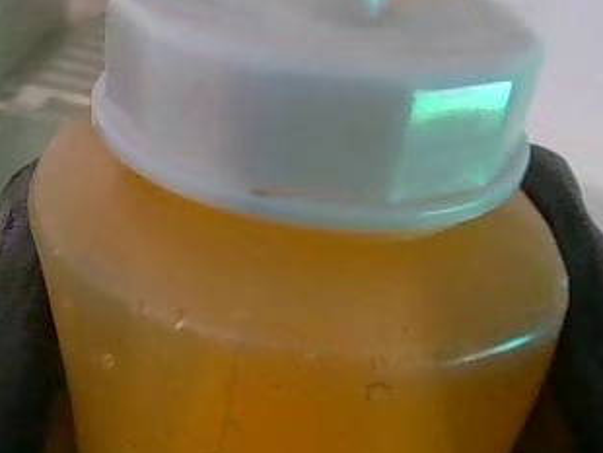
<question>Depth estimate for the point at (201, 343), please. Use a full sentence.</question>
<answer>The point at (201, 343) sits 0.056 meters from the camera.</answer>
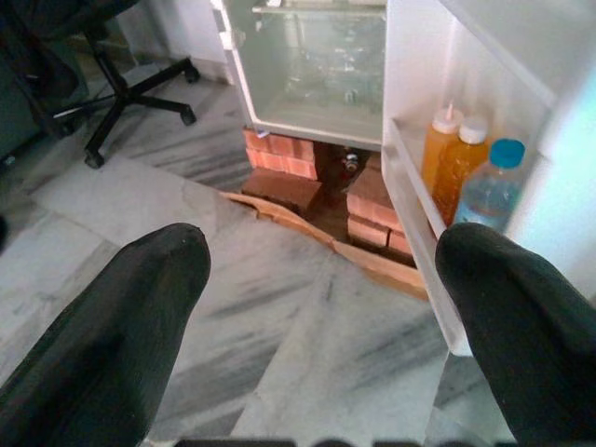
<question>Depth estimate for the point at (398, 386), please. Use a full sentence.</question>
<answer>The point at (398, 386) sits 0.724 meters from the camera.</answer>
